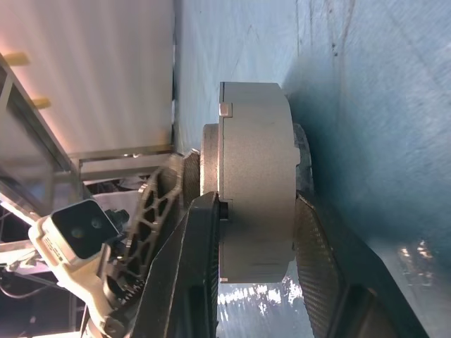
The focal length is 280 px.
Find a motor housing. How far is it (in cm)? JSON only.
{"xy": [255, 184], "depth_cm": 8.8}
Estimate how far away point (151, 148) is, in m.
1.011
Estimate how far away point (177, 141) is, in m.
0.827
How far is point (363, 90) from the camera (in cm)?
9.6
